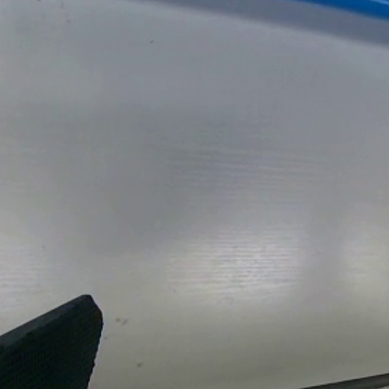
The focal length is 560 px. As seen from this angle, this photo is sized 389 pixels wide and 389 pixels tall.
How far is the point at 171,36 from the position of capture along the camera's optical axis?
363 millimetres

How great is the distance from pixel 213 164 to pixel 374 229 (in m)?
0.156

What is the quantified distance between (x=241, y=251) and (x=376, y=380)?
0.206m

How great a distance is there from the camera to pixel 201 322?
0.424 metres

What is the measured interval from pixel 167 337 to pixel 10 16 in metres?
0.235

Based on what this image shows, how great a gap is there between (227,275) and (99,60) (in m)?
0.175

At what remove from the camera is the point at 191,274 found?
1.348 ft

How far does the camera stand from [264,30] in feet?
1.245

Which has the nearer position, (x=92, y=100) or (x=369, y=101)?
(x=92, y=100)

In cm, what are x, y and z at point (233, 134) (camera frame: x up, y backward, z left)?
(4.1, -39.2, -2.7)

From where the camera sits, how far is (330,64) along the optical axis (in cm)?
40.0

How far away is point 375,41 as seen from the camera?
16.00 inches

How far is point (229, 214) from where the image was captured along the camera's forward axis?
408mm

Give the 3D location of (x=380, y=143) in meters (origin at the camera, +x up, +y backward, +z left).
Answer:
(0.041, -0.431, -0.147)

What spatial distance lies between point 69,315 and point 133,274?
0.268 meters

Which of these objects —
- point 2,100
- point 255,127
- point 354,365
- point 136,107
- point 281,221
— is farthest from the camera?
point 354,365

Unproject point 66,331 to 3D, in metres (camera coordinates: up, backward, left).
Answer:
(-0.031, -0.130, 0.029)

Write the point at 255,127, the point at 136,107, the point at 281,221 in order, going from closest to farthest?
1. the point at 136,107
2. the point at 255,127
3. the point at 281,221

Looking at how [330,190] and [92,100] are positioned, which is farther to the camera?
[330,190]

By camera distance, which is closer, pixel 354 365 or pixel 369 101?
pixel 369 101

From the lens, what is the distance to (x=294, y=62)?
39.2 centimetres

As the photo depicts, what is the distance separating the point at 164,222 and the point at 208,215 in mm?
32

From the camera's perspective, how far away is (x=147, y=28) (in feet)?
1.175
